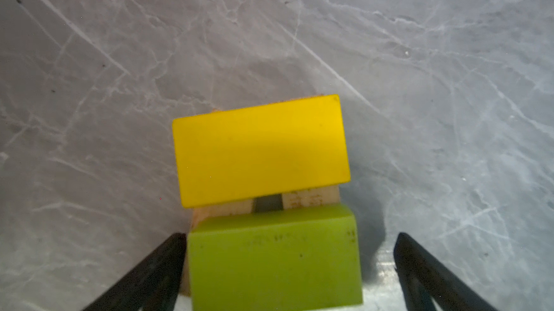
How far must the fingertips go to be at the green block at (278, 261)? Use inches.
0.8 inches.
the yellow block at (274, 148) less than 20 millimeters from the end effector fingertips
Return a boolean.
False
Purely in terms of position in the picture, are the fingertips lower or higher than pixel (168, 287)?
Higher.
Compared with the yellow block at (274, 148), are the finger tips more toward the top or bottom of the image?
Bottom.
